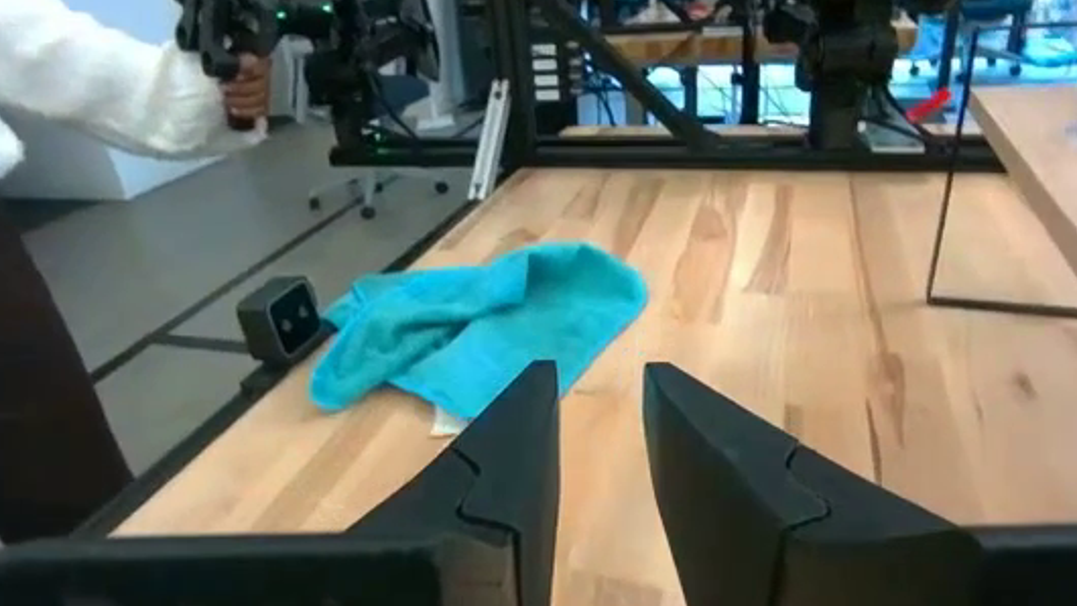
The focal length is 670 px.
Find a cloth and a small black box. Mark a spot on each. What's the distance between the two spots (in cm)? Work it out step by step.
Cloth: at (446, 328), depth ≈ 45.3 cm
Small black box: at (279, 316), depth ≈ 43.8 cm
Offset in the image plane ≈ 10.9 cm
Depth offset = 45.3 - 43.8 = 1.5 cm
Straight-line distance = sqrt(offset in the image plane^2 + depth offset^2) = sqrt(10.9^2 + 1.5^2) = 11.0 cm
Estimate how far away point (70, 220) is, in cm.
351.5
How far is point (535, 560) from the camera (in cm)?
6.9
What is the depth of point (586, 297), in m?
0.495
